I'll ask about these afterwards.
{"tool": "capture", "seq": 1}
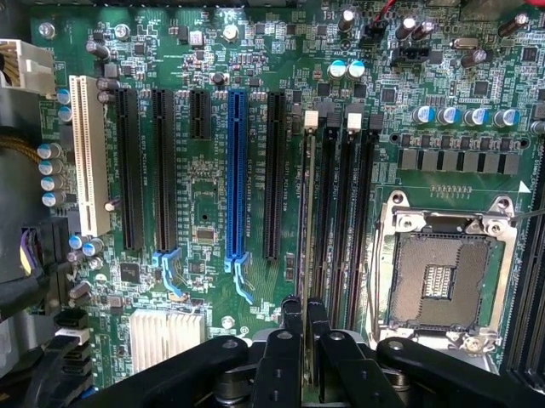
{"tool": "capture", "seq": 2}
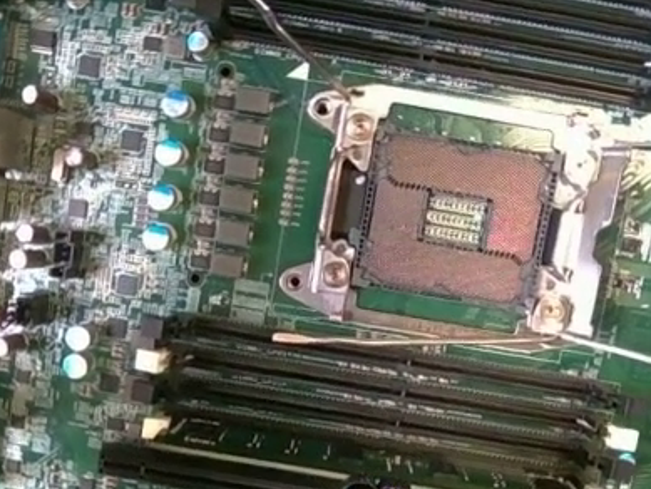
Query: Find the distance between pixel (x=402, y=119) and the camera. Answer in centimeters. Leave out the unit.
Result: 21.1
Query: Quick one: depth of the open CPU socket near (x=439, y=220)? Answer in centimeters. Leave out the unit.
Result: 21.1
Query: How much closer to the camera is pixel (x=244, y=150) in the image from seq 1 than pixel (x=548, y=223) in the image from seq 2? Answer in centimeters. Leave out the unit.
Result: 3.0
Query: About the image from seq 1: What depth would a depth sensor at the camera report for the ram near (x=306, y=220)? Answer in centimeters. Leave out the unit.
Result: 18.5
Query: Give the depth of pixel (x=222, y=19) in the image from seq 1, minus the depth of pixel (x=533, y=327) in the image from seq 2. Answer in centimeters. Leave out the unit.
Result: -3.5
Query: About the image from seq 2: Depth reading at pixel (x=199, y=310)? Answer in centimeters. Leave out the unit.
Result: 21.4
